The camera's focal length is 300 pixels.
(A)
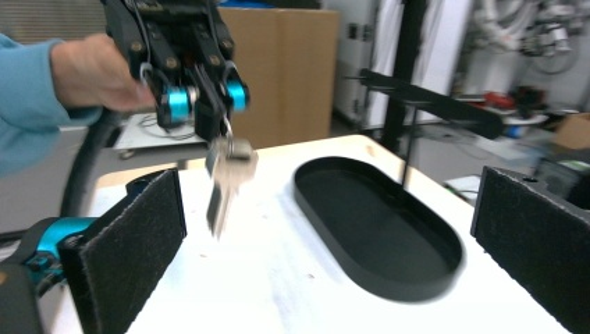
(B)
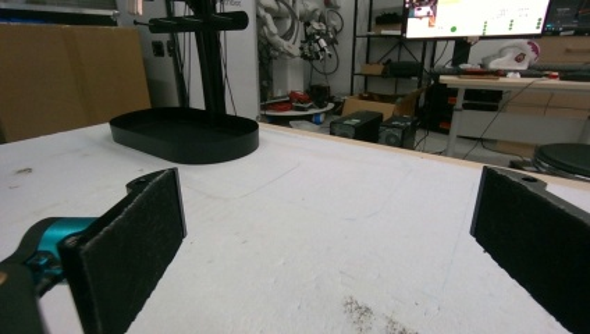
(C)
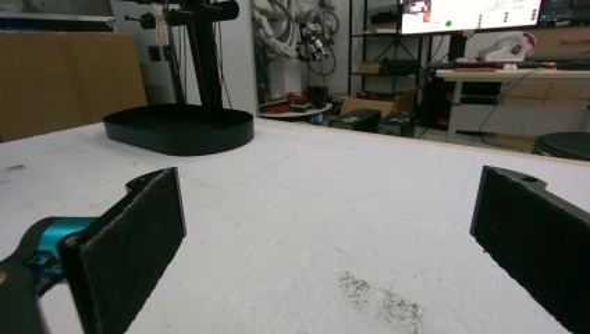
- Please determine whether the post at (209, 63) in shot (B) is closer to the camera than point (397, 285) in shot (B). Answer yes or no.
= No.
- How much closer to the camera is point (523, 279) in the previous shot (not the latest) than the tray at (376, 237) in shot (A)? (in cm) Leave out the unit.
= 34.0
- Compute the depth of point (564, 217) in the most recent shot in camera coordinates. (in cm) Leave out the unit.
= 6.2
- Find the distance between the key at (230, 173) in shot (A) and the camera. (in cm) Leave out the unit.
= 14.5
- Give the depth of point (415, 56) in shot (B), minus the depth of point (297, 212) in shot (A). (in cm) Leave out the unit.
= 246.3
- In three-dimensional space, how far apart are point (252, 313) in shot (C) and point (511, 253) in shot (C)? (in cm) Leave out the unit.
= 13.3
